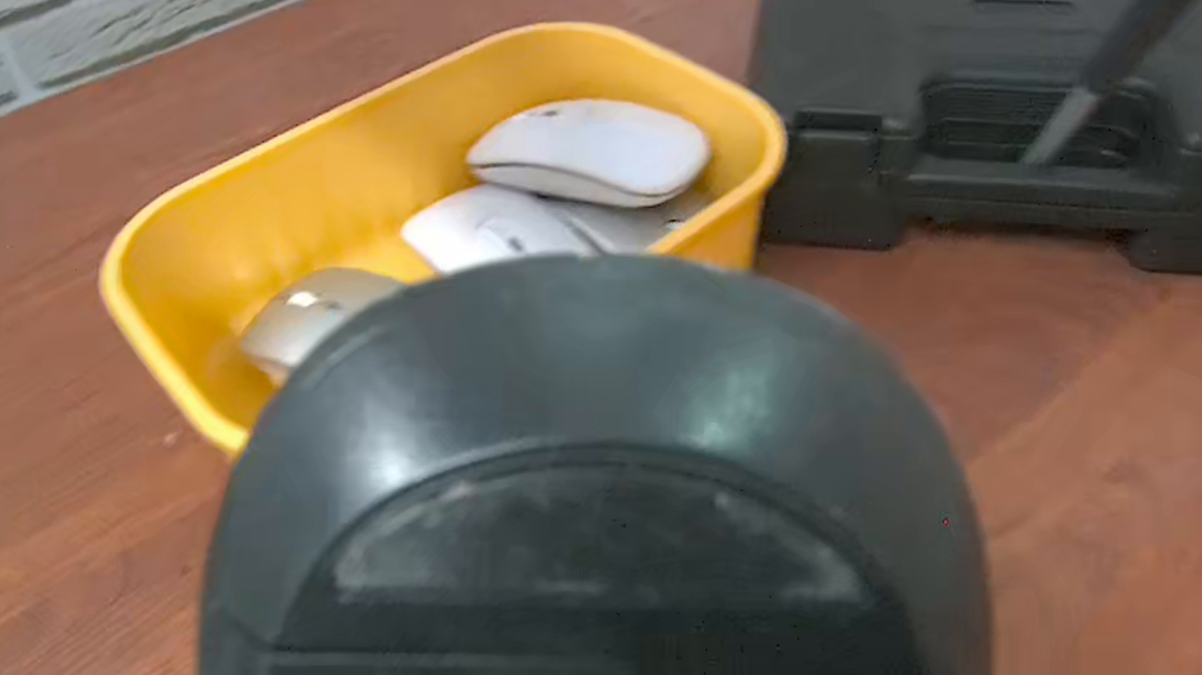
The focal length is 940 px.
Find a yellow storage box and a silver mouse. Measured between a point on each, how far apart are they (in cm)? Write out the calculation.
Yellow storage box: at (297, 205), depth: about 40.4 cm
Silver mouse: at (279, 321), depth: about 37.2 cm
Gap in the image plane: about 4.9 cm
Depth gap = 40.4 - 37.2 = 3.2 cm
Straight-line distance = sqrt(gap in the image plane^2 + depth gap^2) = sqrt(4.9^2 + 3.2^2) = 5.9 cm
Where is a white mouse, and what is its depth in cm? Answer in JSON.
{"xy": [614, 152], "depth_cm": 39.3}
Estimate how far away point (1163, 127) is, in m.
0.371
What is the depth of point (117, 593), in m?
0.321
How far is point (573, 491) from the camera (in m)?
0.059
